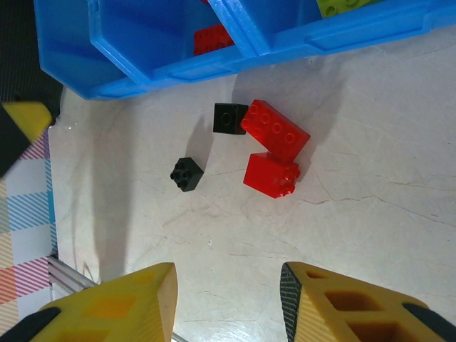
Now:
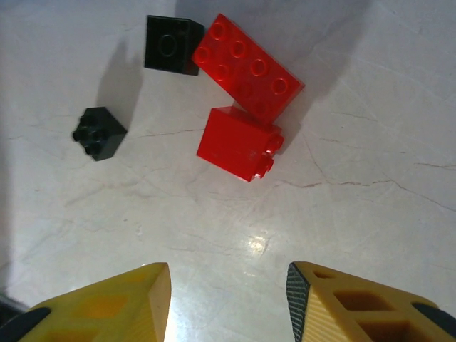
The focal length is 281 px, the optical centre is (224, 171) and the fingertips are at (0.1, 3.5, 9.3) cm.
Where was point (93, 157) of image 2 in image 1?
[182, 189]
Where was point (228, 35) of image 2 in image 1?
[259, 111]
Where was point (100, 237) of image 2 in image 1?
[184, 248]
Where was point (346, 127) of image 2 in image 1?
[339, 161]
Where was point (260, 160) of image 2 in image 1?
[281, 184]
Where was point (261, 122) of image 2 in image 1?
[281, 160]
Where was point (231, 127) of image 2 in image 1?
[262, 164]
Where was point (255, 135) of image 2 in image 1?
[277, 168]
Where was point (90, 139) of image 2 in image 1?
[181, 177]
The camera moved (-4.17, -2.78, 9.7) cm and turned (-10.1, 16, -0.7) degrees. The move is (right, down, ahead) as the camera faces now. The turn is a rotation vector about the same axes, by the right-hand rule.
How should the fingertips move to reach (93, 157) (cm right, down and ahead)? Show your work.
Match in image 1: (182, 189)
Lens distortion: small
With the camera's turn undone = (182, 189) rotated by (10.1, -16, 0.7) degrees = (95, 137)
Shift in y = 137 − 157 = -20 px
Pixels from centre = 137 − 171 = -34 px
Depth = (focal length × move down − pixels from centre × move ahead) ÷ shift = (281 × (-2.78) − (-34) × 9.7) ÷ (-20) = (-781.18 − (-329.8)) ÷ (-20) = -451.38 ÷ (-20) = 22.6 cm
Right of the camera = (x − centre x) × depth ÷ focal length = (93 − 224) × 22.6 ÷ 281 = -10.5 cm
Down from the camera = (y − centre y) × depth ÷ focal length = (157 − 171) × 22.6 ÷ 281 = -1.1 cm
From the fingertips = (right, down, depth) − fingertips = (-10.5, -1.1, 22.6) − (0.1, 3.5, 9.3) = (-10.6, -4.6, 13.3) cm
Is that point where the fingertips would close? no
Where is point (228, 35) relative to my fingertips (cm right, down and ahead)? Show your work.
Match in image 1: (259, 111)
Lens distortion: small
With the camera's turn undone = (259, 111) rotated by (10.1, -16, 0.7) degrees = (181, 56)
Shift in x = 181 − 228 = -47 px
Pixels from centre = 181 − 224 = -43 px
Depth = (focal length × move right − pixels from centre × move ahead) ÷ shift = (281 × (-4.17) − (-43) × 9.7) ÷ (-47) = (-1171.77 − (-417.1)) ÷ (-47) = -754.67 ÷ (-47) = 16.1 cm
Right of the camera ≈ 0.2 cm
Down from the camera ≈ -7.9 cm
From the fingertips = (right, down, depth) − fingertips = (0.2, -7.9, 16.1) − (0.1, 3.5, 9.3) = (0.1, -11.4, 6.8) cm
Is that point where the fingertips would close? no
